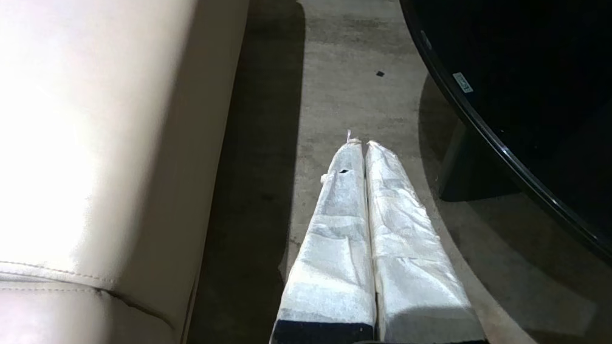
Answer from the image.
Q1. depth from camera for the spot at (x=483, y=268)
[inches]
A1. About 28 in.

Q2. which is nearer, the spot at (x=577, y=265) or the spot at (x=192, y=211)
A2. It's the spot at (x=192, y=211).

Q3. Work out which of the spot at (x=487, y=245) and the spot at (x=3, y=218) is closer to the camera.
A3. The spot at (x=3, y=218) is closest.

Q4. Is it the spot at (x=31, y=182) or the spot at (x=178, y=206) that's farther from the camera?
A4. The spot at (x=178, y=206), I'd say.

